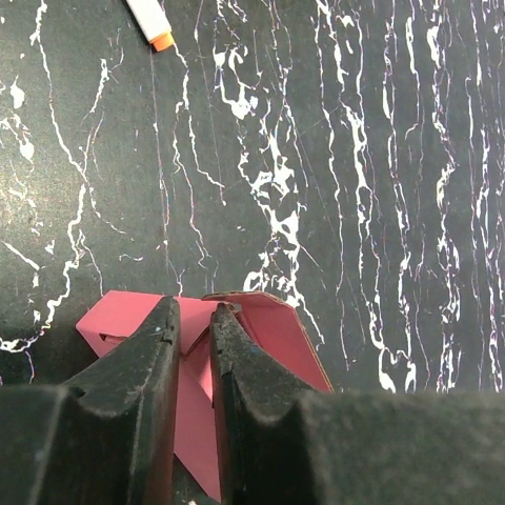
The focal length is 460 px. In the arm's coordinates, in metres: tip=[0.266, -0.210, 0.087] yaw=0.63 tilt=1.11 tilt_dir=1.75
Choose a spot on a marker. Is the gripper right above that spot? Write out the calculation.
Marker: pixel (157, 28)
Spot straight below the gripper: (87, 303)
Error right in the image ~ 0.028 m
Error up in the image ~ 0.134 m
Image right, in the arm's axes = (cos(yaw), sin(yaw)) = (cos(0.63), sin(0.63)) = (0.808, 0.589)
Image up, in the arm's axes = (-sin(yaw), cos(yaw)) = (-0.589, 0.808)
Move = error right * image right + error up * image up = 0.028 * (0.808, 0.589) + 0.134 * (-0.589, 0.808) = (-0.056, 0.125) m
Goal = tip + move = (0.266, -0.210) + (-0.056, 0.125) = (0.210, -0.085) m
Length of the move = sqrt((-0.056)**2 + 0.125**2) = 0.137 m
Lined up (within 0.02 m)? 0.137 >= 0.02, so no
